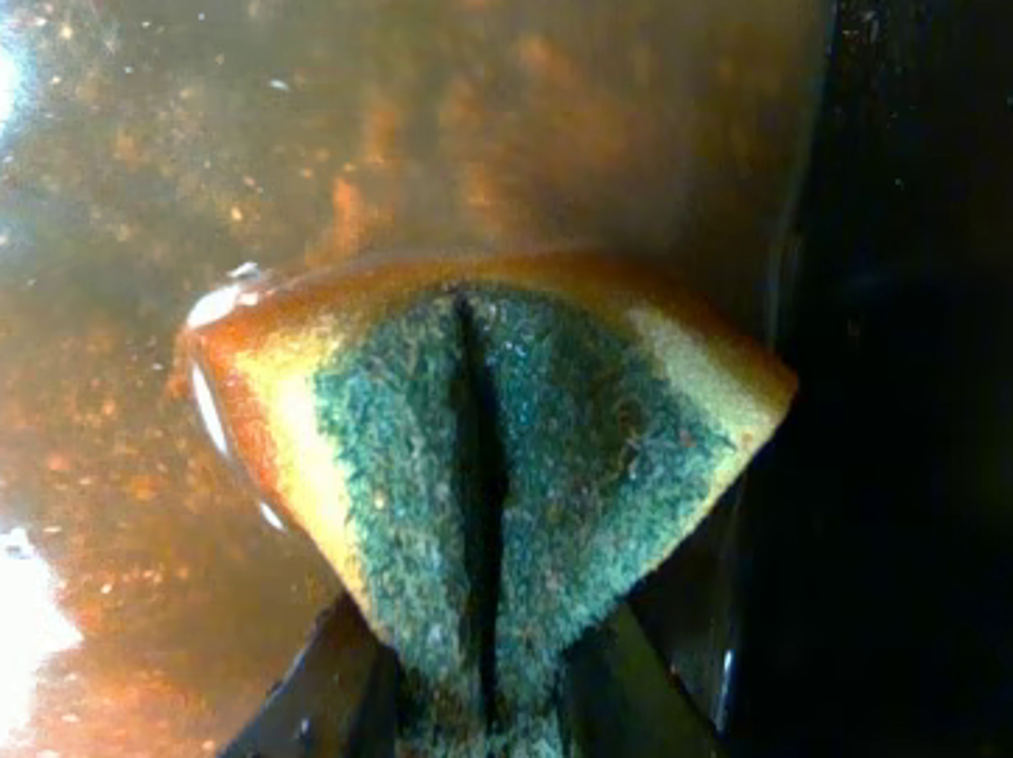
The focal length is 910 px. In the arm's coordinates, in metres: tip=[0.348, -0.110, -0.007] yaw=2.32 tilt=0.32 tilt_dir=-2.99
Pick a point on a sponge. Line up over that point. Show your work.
Sponge: pixel (499, 415)
Going straight down, the gripper lands at: (479, 580)
Error right in the image ≈ -0.002 m
Error up in the image ≈ 0.025 m
Image right, in the arm's axes = (cos(yaw), sin(yaw)) = (cos(2.32), sin(2.32)) = (-0.681, 0.732)
Image up, in the arm's axes = (-sin(yaw), cos(yaw)) = (-0.732, -0.681)
Move = error right * image right + error up * image up = -0.002 * (-0.681, 0.732) + 0.025 * (-0.732, -0.681) = (-0.017, -0.018) m
Target = tip + move = (0.348, -0.110) + (-0.017, -0.018) = (0.331, -0.128) m
Length of the move = sqrt((-0.017)^2 + (-0.018)^2) = 0.025 m
Lined up before the move (within 0.02 m)? 0.025 >= 0.02, so no
